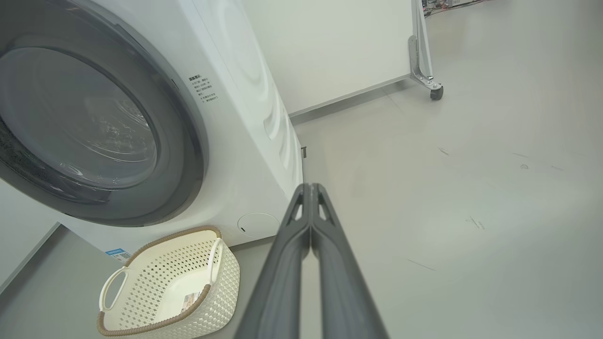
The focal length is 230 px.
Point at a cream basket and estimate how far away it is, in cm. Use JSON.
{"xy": [185, 265], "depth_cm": 66.2}
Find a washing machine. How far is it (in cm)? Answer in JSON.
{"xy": [151, 146], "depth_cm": 48.5}
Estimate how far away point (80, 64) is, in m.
0.36
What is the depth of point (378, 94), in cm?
114.7
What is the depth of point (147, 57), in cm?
33.8
